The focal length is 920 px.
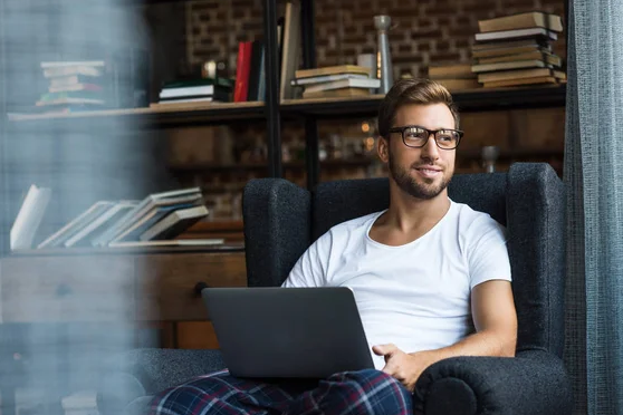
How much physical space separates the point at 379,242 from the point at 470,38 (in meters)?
3.90

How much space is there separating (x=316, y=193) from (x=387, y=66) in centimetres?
68

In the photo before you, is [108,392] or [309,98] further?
[309,98]

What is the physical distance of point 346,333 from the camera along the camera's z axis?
165 centimetres

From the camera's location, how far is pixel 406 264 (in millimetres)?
2049

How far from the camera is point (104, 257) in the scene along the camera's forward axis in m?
2.97

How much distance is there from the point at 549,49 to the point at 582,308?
0.91 metres

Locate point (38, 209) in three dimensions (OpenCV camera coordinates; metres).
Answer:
(-0.94, 0.01, 3.16)

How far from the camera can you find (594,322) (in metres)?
2.07

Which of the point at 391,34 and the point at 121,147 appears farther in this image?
the point at 391,34

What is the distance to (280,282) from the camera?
229cm

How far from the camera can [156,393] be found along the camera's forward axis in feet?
6.11

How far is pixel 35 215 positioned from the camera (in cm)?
315

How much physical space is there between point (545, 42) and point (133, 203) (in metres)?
1.43

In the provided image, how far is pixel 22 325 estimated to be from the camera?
0.89 m

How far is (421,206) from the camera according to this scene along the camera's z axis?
213cm

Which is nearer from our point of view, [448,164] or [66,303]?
[448,164]

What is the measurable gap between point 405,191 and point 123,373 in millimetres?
748

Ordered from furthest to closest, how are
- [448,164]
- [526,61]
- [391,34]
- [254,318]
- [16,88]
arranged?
[391,34] > [526,61] > [448,164] > [254,318] > [16,88]

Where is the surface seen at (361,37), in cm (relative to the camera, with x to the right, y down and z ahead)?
(32, -111, 598)

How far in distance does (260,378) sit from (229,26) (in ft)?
15.1

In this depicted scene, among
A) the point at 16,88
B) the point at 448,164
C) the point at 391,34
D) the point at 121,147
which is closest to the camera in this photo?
the point at 16,88

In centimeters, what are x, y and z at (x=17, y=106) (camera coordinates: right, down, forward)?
(-21, -7, 65)
